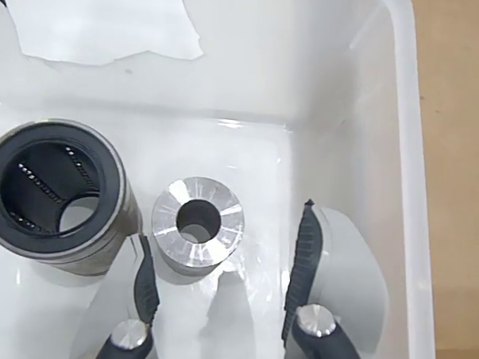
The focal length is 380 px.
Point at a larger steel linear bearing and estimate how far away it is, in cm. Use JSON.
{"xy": [50, 202], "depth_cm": 17.9}
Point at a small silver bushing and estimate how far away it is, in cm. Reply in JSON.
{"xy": [197, 226], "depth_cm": 17.7}
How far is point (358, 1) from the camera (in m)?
0.138
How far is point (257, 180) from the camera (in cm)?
21.8
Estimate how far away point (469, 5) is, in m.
0.259
